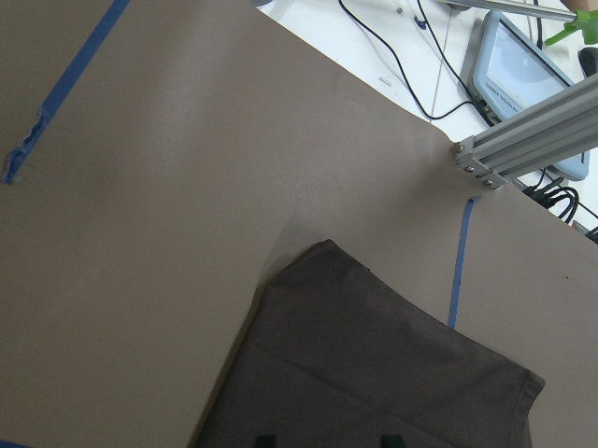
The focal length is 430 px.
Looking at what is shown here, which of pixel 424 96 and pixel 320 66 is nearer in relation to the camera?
pixel 320 66

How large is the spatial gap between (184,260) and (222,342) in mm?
67

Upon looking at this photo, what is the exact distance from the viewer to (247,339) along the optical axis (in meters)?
0.332

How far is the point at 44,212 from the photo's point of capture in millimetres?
289

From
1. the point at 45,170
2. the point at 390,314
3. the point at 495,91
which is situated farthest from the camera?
the point at 495,91

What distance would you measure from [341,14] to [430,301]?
43.7 cm

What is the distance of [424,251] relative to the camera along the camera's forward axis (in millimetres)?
447

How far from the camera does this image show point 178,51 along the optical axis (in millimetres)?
369

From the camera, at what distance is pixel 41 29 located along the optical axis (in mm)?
319

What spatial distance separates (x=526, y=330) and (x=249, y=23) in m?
0.442

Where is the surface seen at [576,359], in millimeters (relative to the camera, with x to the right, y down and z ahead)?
(333, 161, 521)

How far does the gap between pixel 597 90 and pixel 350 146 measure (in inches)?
8.55

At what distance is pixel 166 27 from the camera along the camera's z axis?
14.54 inches

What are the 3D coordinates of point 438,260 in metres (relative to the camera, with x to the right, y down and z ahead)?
(0.145, 0.036, 0.453)

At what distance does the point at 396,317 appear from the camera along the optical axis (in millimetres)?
405

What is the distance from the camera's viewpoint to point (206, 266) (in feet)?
1.093

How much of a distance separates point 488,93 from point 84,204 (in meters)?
0.643

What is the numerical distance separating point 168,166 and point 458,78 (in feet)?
1.875

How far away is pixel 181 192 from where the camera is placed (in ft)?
1.112

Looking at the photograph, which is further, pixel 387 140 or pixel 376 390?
pixel 387 140

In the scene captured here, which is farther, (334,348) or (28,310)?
(334,348)

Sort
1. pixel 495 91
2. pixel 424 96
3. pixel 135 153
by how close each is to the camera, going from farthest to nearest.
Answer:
1. pixel 495 91
2. pixel 424 96
3. pixel 135 153

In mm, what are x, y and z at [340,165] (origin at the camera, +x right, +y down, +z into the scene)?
(40, -59, 422)
